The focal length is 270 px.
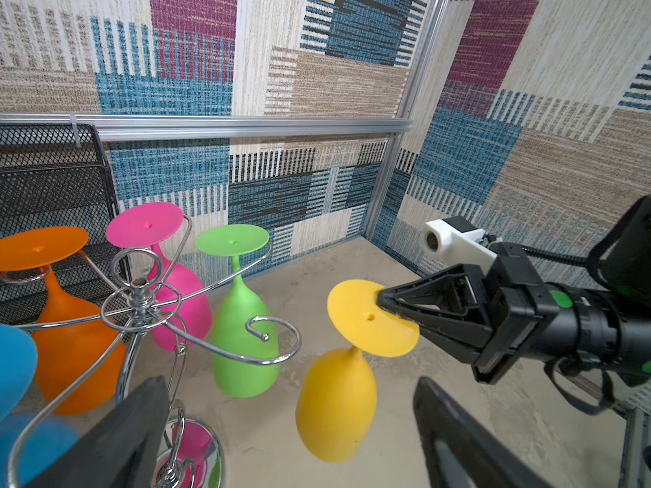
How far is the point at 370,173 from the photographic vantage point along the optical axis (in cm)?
93.4

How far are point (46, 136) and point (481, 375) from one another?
1.779ft

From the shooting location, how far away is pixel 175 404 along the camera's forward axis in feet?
1.357

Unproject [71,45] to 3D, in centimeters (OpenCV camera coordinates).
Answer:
(-32.7, -24.1, 30.3)

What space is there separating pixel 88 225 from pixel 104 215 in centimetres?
3.1

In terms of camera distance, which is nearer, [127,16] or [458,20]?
[127,16]

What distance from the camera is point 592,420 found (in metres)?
0.640

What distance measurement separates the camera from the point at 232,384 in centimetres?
30.9

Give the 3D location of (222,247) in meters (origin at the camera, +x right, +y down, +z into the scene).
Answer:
(-0.103, 0.003, 0.259)

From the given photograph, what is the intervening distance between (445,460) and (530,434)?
0.649 m

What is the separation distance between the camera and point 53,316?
0.229 m

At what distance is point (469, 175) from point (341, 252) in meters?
0.412

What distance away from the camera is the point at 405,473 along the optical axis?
461 mm

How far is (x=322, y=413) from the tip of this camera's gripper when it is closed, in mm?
204

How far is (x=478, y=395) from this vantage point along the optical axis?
61.3 cm

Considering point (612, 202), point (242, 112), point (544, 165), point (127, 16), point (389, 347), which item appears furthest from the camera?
point (544, 165)

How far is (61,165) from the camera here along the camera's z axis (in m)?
0.318

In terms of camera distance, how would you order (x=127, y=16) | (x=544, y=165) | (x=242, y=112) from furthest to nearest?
(x=544, y=165), (x=242, y=112), (x=127, y=16)

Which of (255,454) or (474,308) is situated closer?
(474,308)

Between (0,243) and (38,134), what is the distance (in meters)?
0.176

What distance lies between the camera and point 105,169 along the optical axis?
1.168 ft

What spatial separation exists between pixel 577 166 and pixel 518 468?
77.7 cm

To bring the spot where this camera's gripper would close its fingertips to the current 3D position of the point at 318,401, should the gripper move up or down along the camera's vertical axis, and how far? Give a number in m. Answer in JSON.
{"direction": "down", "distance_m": 0.095}

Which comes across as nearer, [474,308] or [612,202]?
[474,308]

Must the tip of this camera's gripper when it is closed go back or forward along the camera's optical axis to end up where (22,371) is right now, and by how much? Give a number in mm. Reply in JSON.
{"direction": "forward", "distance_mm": 33}

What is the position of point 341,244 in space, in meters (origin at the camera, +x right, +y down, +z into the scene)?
(0.048, -0.001, 0.955)

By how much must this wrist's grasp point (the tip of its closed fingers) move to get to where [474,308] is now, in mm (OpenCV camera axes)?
(125, -3, 134)
